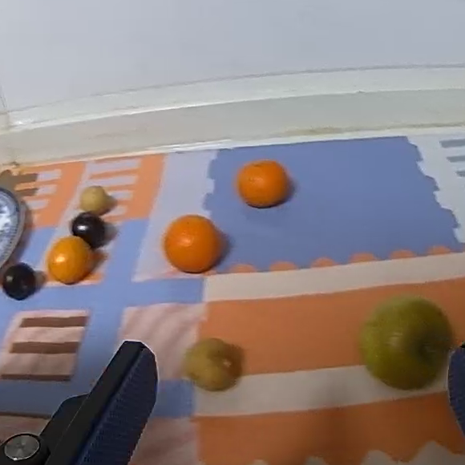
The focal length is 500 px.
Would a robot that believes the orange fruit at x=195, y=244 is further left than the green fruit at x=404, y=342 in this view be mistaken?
no

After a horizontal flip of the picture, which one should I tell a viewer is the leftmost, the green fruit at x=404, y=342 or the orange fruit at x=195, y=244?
the green fruit

